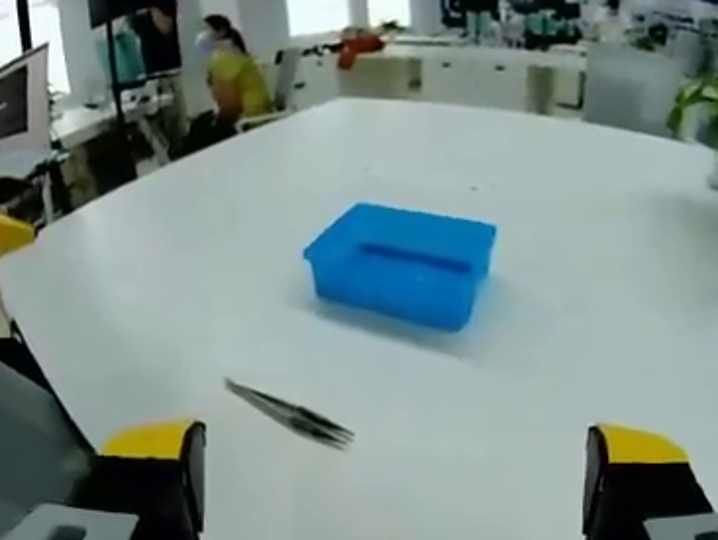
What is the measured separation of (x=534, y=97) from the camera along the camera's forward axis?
8.380 feet

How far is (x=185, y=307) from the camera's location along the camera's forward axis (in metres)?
0.428

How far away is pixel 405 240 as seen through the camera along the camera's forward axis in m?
0.469

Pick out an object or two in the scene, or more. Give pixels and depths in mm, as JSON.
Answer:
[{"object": "tweezers", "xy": [291, 413], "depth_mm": 307}]

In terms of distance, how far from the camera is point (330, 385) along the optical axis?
12.96 inches

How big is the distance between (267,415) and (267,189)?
0.456 metres

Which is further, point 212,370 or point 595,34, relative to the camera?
point 595,34

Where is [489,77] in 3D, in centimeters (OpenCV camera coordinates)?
(86.3, -127.4, 244.3)

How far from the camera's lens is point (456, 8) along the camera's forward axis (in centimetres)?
477.8

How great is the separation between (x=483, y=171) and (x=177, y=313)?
528 millimetres

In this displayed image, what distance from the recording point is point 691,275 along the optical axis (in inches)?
14.90

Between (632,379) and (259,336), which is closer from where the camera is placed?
(632,379)

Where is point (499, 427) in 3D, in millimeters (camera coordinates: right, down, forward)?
(100, 118, 277)

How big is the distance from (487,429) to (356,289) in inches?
7.16

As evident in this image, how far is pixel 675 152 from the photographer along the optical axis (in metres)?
0.726

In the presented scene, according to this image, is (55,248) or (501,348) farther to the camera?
(55,248)

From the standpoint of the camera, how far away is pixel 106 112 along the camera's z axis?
190.3cm

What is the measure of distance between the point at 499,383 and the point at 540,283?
148 mm
